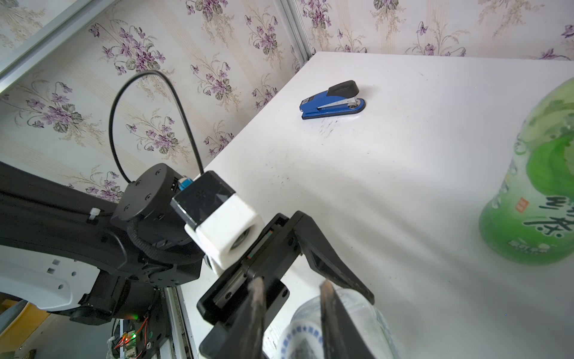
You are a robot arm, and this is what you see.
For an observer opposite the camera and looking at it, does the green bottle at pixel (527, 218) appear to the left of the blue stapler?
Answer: yes
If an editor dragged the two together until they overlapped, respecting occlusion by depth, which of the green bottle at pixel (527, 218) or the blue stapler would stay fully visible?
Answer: the green bottle
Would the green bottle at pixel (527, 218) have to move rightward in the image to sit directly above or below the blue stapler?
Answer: no
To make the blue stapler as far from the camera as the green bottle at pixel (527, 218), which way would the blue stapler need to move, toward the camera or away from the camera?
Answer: toward the camera
